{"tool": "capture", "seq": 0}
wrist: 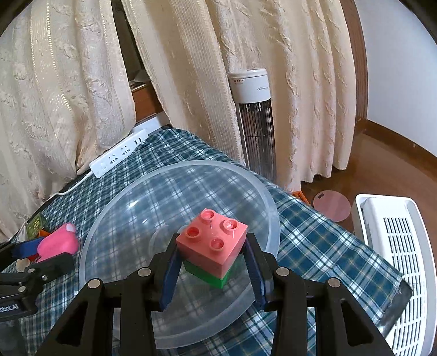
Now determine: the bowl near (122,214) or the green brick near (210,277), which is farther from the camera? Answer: The bowl.
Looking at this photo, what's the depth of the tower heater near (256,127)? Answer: Roughly 56.2 cm.
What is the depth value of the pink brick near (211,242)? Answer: Roughly 9.5 cm.
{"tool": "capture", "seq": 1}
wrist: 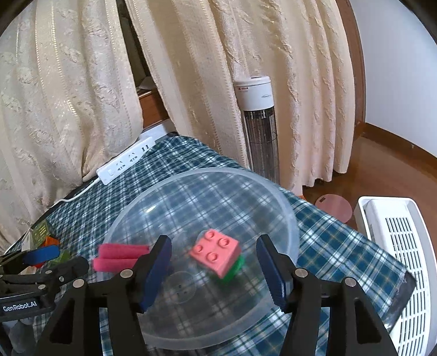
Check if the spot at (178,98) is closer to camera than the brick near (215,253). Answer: Nope.
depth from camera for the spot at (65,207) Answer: Roughly 38.4 cm.
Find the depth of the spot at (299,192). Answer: Roughly 101.0 cm.
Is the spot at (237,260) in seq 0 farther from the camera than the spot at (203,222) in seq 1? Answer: Nope.
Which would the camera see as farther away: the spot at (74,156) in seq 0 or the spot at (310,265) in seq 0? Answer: The spot at (74,156) in seq 0.
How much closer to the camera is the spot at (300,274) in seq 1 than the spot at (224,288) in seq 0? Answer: 6.1 cm.
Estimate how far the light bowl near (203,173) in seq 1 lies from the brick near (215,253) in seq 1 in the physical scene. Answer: Roughly 14.5 cm.
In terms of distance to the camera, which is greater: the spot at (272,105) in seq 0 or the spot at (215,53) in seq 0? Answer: The spot at (272,105) in seq 0.
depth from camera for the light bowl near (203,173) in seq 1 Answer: Roughly 25.9 cm.
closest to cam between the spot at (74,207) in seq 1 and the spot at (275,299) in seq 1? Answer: The spot at (275,299) in seq 1.
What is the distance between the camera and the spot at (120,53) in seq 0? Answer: Roughly 31.7 cm.
